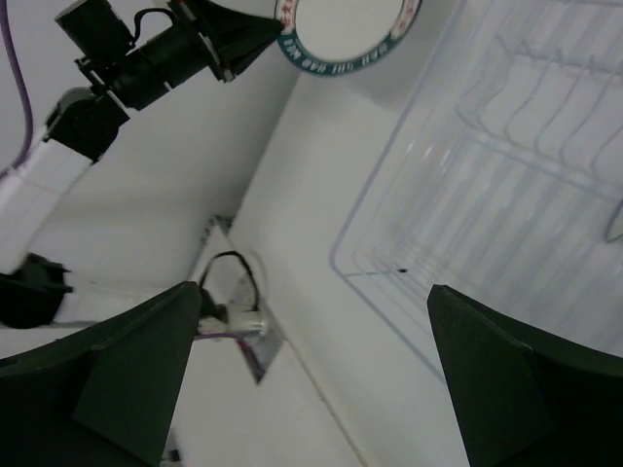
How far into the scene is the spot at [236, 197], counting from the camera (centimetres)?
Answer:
101.6
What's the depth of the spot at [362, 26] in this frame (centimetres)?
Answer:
39.3
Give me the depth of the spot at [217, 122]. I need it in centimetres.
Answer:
87.2
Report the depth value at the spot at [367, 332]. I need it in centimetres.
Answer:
56.6
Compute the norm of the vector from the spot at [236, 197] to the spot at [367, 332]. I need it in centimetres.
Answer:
59.0
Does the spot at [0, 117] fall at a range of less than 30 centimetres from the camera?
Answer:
Nope
